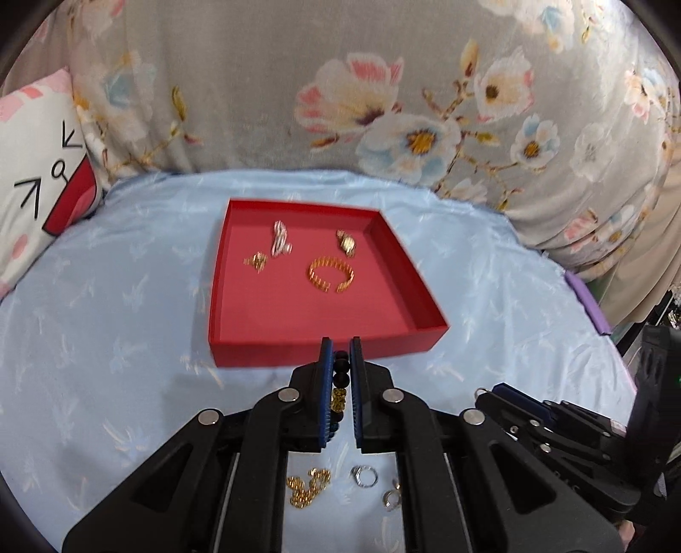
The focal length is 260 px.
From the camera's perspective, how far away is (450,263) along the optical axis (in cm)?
43.4

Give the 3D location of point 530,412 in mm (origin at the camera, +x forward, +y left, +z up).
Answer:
(128, -132, -95)

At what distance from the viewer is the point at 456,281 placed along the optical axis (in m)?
0.40

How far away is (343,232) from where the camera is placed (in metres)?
0.43

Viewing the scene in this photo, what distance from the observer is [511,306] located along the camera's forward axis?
0.41 m

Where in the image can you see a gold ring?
(347,243)

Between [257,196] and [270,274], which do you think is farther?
[257,196]

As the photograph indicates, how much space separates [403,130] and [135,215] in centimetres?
51.1

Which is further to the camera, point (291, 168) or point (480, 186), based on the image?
point (480, 186)

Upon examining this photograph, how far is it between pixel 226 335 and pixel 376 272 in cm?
22.7

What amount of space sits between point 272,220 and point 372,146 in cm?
26.1

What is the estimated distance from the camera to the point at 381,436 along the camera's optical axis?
62 mm

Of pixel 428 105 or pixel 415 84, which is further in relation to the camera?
pixel 428 105

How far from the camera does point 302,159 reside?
485 millimetres

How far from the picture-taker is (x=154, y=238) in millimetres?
312

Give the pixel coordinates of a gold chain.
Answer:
(307, 487)

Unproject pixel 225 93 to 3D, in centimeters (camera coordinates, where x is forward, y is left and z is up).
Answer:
(33.6, 19.7, 31.2)

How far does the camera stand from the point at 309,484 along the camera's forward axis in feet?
0.53

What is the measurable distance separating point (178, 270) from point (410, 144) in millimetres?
480

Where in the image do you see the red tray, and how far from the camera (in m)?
(298, 311), 0.296 m

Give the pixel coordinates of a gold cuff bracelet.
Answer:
[331,275]
